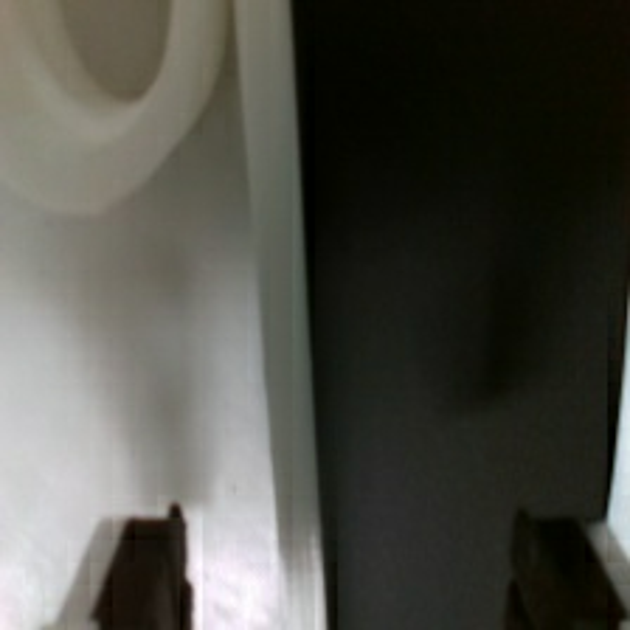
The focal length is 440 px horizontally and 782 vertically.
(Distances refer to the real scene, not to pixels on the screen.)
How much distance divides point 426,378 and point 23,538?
89 mm

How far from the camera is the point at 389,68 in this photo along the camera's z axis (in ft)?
0.278

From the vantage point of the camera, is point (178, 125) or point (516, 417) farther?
point (516, 417)

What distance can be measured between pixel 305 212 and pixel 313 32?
0.018 metres

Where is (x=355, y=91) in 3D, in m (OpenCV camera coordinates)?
(0.007, -0.023, 0.085)

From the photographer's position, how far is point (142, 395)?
9.2 centimetres

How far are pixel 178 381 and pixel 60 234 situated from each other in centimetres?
2.7

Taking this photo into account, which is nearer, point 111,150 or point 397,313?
point 111,150

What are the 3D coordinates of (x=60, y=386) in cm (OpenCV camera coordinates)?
(-5.2, 0.9, 9.0)

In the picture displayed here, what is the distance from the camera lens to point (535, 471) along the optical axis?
0.342ft

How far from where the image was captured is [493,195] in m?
0.091

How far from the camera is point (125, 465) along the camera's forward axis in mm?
95

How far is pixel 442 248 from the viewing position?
0.092 metres

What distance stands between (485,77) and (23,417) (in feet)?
0.328

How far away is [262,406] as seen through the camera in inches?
3.57

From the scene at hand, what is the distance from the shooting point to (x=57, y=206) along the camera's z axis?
81 millimetres

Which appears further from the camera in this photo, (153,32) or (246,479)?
(246,479)

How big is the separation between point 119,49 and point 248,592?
70 mm

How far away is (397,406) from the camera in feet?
0.322

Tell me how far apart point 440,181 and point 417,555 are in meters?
0.050

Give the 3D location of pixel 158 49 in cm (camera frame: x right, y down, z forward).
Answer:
(-2.6, -2.4, 7.4)
